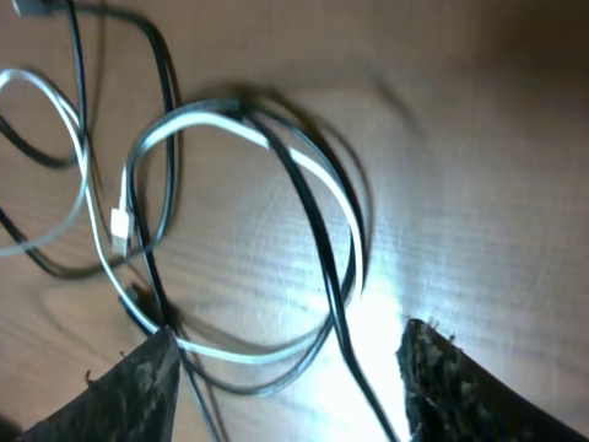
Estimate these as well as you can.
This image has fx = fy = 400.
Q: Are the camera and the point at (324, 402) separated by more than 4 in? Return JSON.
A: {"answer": true}
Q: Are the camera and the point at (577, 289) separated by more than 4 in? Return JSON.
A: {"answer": true}
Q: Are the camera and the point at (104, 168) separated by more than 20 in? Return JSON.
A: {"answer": false}
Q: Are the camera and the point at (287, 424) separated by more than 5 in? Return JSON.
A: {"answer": true}
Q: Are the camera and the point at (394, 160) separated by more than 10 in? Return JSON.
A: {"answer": false}
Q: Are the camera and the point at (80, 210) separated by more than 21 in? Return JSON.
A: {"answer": false}
